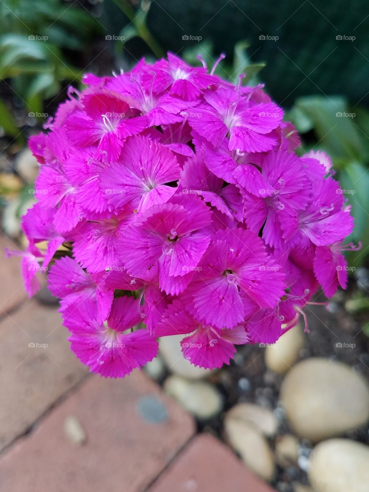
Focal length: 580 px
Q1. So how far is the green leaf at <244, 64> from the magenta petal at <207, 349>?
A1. The straight-line distance between the green leaf at <244, 64> and the magenta petal at <207, 349> is 13.5 cm.

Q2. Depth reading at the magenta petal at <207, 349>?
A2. The camera's distance to the magenta petal at <207, 349> comes out to 16.0 cm.

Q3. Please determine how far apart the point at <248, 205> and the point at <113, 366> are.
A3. The direct distance between the point at <248, 205> and the point at <113, 366> works out to 6.0 cm.

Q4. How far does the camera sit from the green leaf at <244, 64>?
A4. The green leaf at <244, 64> sits 24.4 cm from the camera.

